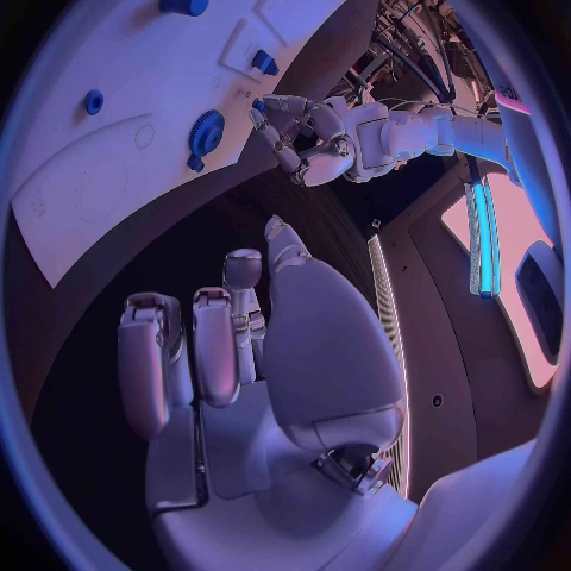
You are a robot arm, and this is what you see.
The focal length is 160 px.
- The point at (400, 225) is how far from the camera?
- 2.169 m.
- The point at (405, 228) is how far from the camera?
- 2.059 m.
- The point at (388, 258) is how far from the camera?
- 2.145 m.
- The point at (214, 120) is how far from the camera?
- 0.164 m.
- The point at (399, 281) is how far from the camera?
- 1.838 m.
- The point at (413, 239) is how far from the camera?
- 1.854 m.
